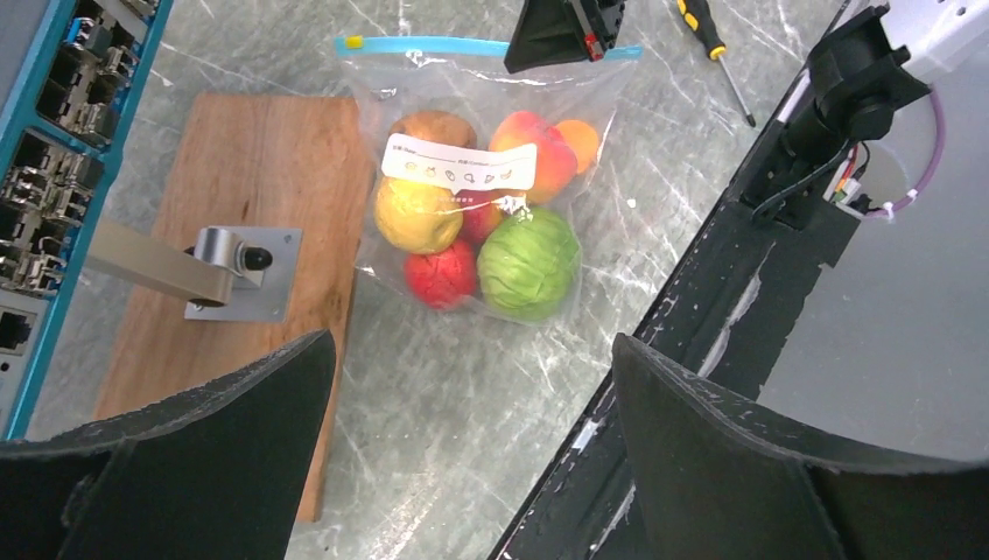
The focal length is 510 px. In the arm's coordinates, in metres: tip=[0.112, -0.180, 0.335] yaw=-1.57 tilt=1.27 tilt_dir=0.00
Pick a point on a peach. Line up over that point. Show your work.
Peach: at (531, 146)
Where the gripper would land: (487, 437)
Error right in the picture ≈ 0.035 m
Error up in the picture ≈ 0.223 m
Picture right, in the arm's axes = (cos(yaw), sin(yaw)) = (cos(-1.57), sin(-1.57)) = (0.001, -1.000)
Picture up, in the arm's axes = (-sin(yaw), cos(yaw)) = (1.000, 0.001)
Move = error right * picture right + error up * picture up = 0.035 * (0.001, -1.000) + 0.223 * (1.000, 0.001) = (0.223, -0.035) m
Goal = tip + move = (0.112, -0.180) + (0.223, -0.035) = (0.335, -0.215) m
Length of the move = sqrt(0.223^2 + (-0.035)^2) = 0.226 m
Lined up before moving (within 0.02 m)? 0.226 >= 0.02, so no
